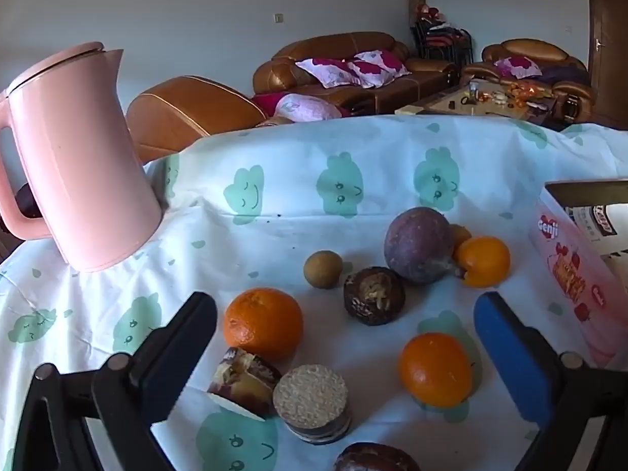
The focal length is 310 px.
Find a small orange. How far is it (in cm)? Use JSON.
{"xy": [264, 318], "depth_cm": 15.5}
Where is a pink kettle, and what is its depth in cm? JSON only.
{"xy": [94, 196], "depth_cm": 22.7}
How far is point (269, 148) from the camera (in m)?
0.311
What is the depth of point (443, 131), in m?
0.289
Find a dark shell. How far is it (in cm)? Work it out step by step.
Pixel: (374, 293)
Edge pixels: (344, 301), (404, 291)
Span in pixels = √((404 − 344)² + (301 − 291)²) = 61 px
Physical span ≈ 3.7 cm
Distance from the camera = focal length × physical span / span in pixels = 310 × 3.7 / 61 = 18.8 cm
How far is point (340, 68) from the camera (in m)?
2.295
